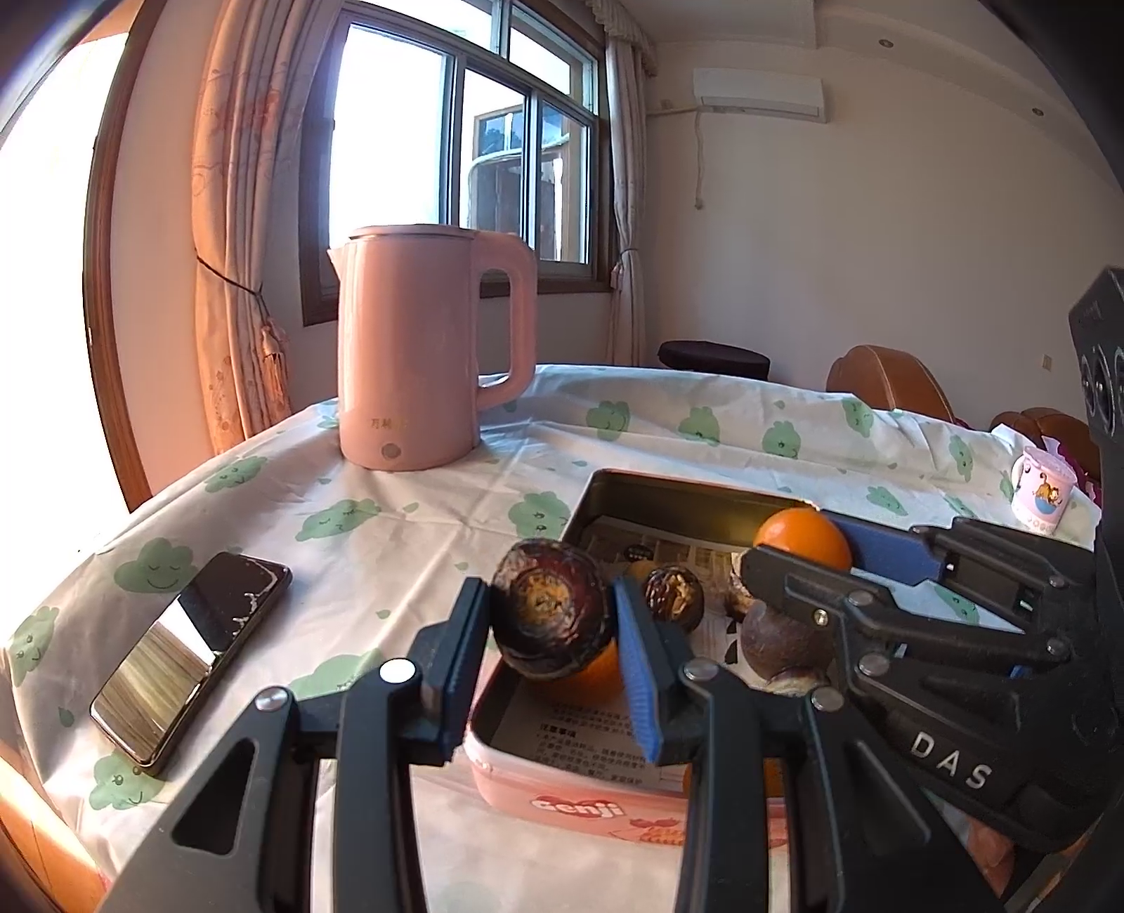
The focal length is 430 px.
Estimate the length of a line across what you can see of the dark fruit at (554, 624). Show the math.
Physical span ≈ 4.0 cm
Opposite edges: (554, 540), (554, 680)
Span in the image = 680 − 540 = 140 px
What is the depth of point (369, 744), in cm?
5.6
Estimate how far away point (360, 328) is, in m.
0.317
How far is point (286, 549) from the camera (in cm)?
25.5
